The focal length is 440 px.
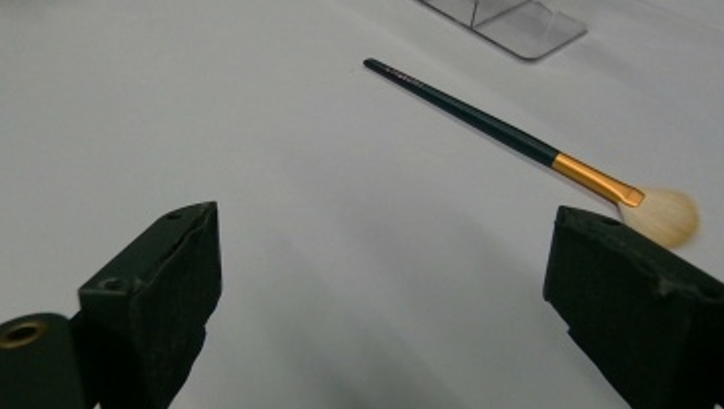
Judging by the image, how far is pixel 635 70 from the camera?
0.234 meters

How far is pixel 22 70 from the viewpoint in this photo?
0.239 m

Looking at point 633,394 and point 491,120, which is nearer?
point 633,394

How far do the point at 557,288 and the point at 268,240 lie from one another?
10.8 centimetres

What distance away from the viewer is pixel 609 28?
25.9 centimetres

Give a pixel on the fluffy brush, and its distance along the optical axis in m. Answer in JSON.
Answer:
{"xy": [485, 122], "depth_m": 0.203}

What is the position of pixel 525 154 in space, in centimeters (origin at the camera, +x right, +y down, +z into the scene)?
(7.2, -2.2, 19.6)

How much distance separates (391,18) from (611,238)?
220 millimetres

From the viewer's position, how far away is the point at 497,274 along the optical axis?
0.160 m

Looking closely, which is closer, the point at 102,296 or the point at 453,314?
the point at 102,296

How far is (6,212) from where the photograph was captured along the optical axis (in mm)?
178

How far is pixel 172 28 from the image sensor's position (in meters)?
0.262

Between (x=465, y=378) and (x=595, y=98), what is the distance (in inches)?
6.25

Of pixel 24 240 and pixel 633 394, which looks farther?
pixel 24 240

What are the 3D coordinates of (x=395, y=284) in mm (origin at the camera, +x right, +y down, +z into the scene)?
(12, 29, 157)

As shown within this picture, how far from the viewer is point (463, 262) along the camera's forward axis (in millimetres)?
163

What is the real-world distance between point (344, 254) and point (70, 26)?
0.247m

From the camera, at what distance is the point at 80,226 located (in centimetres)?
17.3
